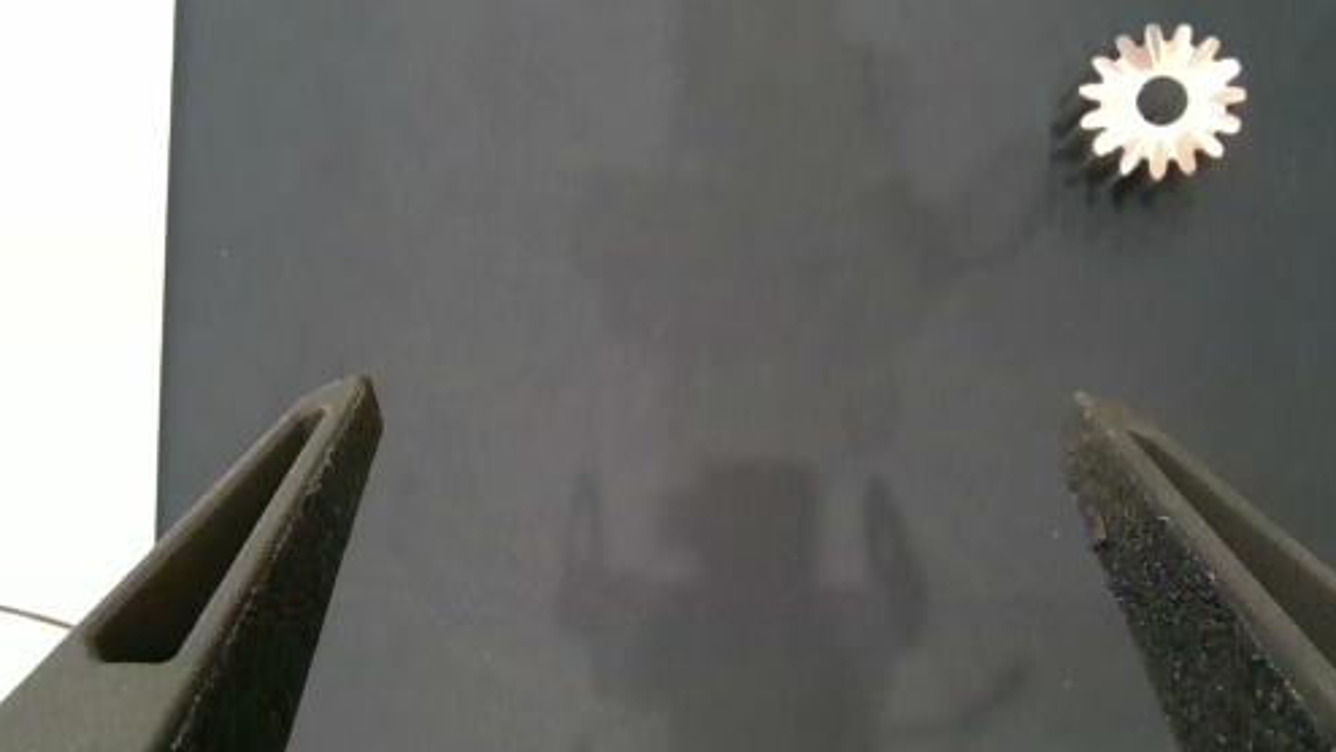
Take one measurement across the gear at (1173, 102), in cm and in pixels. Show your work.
Real size ~ 4.8 cm
Opposite edges: (1088, 102), (1239, 102)
Size in the image = 1239 - 1088 = 151 px
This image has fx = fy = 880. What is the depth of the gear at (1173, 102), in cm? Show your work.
Distance = focal length * real size / size in the image = 880 * 4.8 / 151 = 28.0 cm
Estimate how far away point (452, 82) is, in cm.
34.6
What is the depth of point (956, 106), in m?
0.32
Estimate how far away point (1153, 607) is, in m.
0.10
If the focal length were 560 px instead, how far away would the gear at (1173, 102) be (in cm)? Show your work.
Distance = focal length * real size / size in the image = 560 * 4.8 / 151 = 17.8 cm
